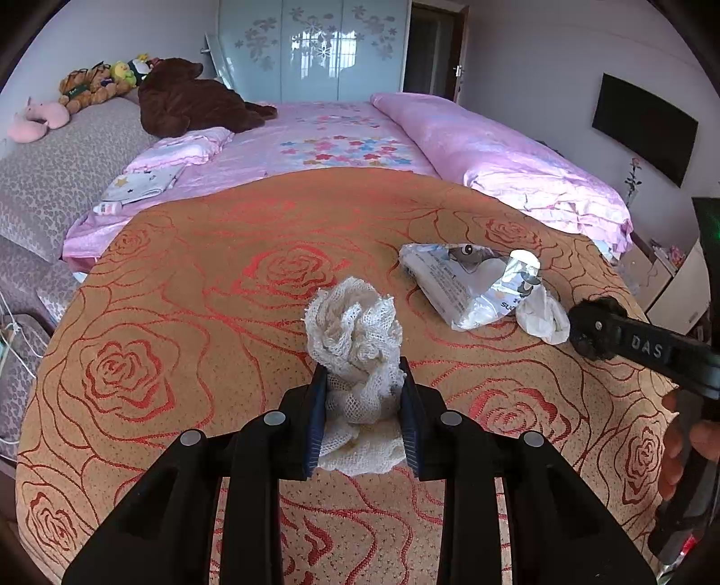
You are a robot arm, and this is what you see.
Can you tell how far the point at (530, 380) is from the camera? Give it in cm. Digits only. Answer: 14.4
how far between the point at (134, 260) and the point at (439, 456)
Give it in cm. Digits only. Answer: 26.1
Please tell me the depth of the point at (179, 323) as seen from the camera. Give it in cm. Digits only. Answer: 14.9
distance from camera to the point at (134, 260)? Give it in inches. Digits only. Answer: 7.2
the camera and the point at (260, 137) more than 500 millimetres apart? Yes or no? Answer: Yes.
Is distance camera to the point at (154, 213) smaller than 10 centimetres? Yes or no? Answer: No.
